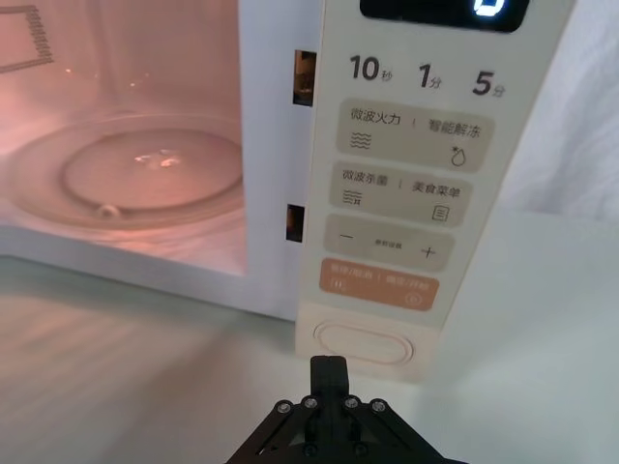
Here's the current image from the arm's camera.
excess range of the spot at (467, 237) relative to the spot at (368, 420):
3.7cm
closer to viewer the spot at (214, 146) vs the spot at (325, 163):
the spot at (325, 163)
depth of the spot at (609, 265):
37.5cm
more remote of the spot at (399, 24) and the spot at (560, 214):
the spot at (560, 214)
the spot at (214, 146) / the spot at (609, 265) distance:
41.7cm
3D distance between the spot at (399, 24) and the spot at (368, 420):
13.7cm
